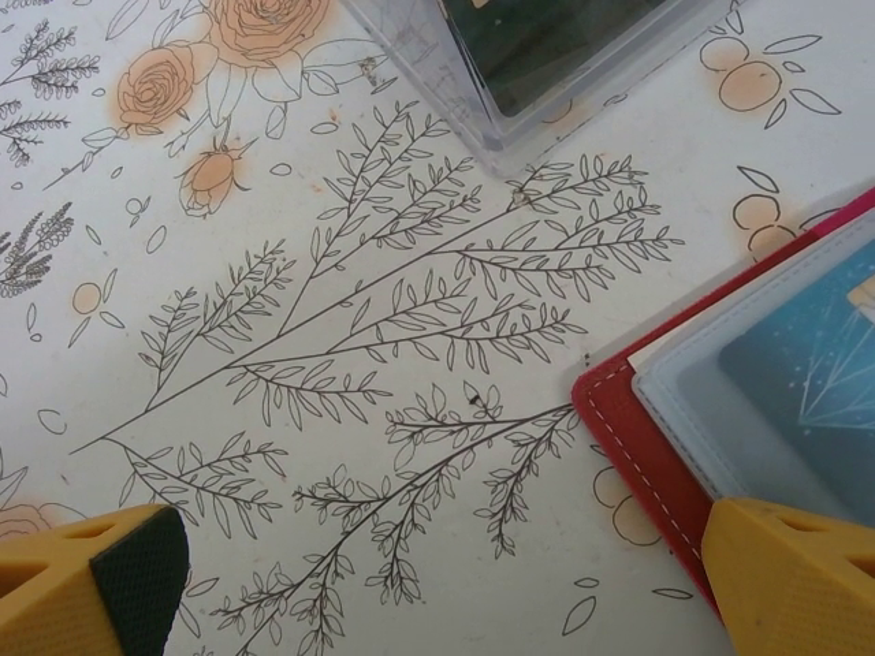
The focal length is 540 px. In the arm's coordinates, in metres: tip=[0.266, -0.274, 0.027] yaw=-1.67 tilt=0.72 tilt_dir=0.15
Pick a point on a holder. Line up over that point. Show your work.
Holder: pixel (633, 443)
Going straight down, the gripper lands at: (463, 517)
Gap right in the picture ≈ 0.036 m
Gap up in the picture ≈ 0.015 m
Picture right, in the arm's axes = (cos(yaw), sin(yaw)) = (cos(-1.67), sin(-1.67)) = (-0.099, -0.995)
Picture up, in the arm's axes = (-sin(yaw), cos(yaw)) = (0.995, -0.099)
Move = gap right × picture right + gap up × picture up = 0.036 × (-0.099, -0.995) + 0.015 × (0.995, -0.099) = (0.011, -0.037) m
New position = tip + move = (0.266, -0.274) + (0.011, -0.037) = (0.277, -0.311) m
Distance to move = √(0.011² + (-0.037)²) = 0.039 m
Lined up to begin with (within 0.02 m)? 0.039 ≥ 0.02, so no
